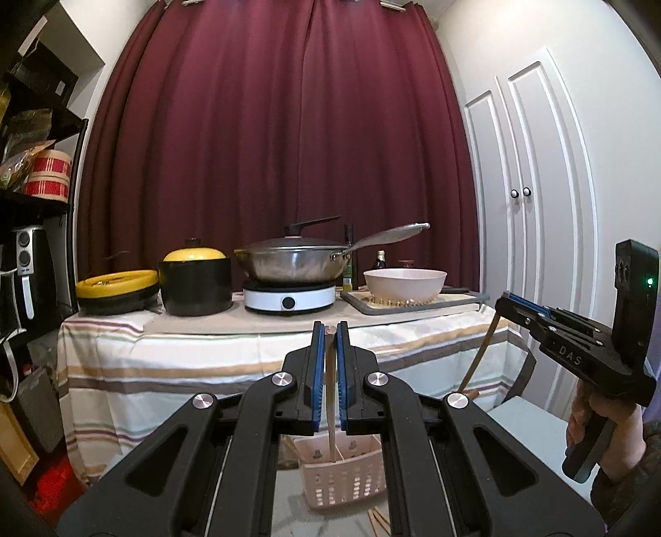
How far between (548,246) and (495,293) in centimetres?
36.0

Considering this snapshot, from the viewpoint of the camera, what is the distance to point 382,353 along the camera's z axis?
19.66 inches

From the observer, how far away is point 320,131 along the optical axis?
943 millimetres

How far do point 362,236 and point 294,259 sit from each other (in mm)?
535

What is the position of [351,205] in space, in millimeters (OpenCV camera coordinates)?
(85, -253, 1024)

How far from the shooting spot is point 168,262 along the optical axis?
0.557 meters

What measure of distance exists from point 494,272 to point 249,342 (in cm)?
106.4

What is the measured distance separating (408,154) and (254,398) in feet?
3.853

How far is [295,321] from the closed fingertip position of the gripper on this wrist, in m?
0.449

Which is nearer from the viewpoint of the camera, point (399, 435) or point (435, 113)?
point (399, 435)

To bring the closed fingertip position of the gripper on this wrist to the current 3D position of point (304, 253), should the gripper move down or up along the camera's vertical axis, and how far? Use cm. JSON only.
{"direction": "up", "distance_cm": 6.6}

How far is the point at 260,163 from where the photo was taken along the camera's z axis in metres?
0.947

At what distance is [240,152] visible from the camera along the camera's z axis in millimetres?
893

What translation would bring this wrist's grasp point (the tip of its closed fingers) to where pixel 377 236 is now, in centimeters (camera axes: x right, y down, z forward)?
(10.0, -10.0, 40.2)

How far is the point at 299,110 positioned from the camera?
90.7cm

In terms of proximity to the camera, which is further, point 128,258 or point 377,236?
point 128,258

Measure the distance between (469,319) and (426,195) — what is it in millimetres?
675

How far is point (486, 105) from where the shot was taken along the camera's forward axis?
88.0 cm

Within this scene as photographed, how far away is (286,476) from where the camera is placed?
13.76 inches

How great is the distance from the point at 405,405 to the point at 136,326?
649mm

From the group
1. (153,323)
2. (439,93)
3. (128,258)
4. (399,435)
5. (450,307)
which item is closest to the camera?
(399,435)

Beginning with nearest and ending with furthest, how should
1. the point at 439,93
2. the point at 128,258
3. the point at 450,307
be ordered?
the point at 450,307, the point at 128,258, the point at 439,93

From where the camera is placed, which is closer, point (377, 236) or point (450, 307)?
point (377, 236)

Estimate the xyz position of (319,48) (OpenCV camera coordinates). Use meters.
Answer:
(-0.050, -1.031, 0.869)

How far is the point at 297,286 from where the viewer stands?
0.596 meters

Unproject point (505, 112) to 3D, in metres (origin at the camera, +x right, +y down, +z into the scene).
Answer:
(0.778, -0.686, 0.775)

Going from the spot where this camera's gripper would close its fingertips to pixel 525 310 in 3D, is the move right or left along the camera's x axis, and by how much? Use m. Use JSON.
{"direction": "right", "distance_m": 0.169}
